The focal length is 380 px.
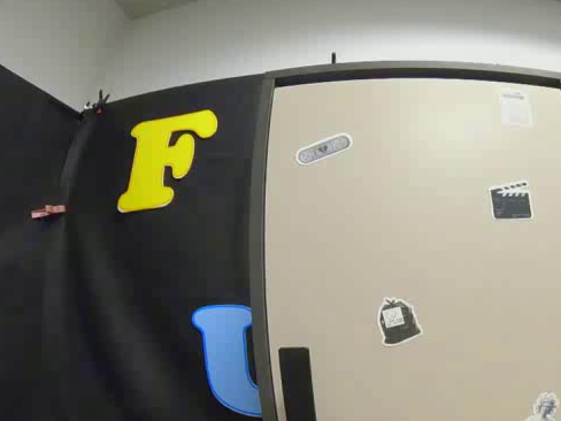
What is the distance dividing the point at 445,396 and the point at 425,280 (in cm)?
14.3

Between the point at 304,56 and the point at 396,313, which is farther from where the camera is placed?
the point at 304,56

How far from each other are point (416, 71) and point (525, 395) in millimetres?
451

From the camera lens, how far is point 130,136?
104.2 cm

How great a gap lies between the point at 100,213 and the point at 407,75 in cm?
86.8

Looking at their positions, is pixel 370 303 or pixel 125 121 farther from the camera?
pixel 125 121

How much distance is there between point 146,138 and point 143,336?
1.962 ft

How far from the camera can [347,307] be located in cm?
36.5

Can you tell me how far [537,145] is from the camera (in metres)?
0.352

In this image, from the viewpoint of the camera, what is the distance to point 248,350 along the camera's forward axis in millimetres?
764

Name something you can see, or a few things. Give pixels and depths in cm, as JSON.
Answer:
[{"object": "tall shoe cabinet", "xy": [436, 324], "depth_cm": 33.3}, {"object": "dark vertical handle", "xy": [300, 405], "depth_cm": 35.0}]

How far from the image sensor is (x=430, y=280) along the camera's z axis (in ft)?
1.138

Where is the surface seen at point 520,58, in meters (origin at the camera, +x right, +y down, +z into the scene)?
(0.687, -0.622, 0.953)

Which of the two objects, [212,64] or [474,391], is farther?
[212,64]

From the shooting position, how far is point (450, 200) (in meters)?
0.363

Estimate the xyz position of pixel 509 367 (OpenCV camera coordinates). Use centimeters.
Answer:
(22.7, 17.8, 29.6)

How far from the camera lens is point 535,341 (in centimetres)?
29.5

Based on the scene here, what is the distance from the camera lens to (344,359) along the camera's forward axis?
35.1 centimetres
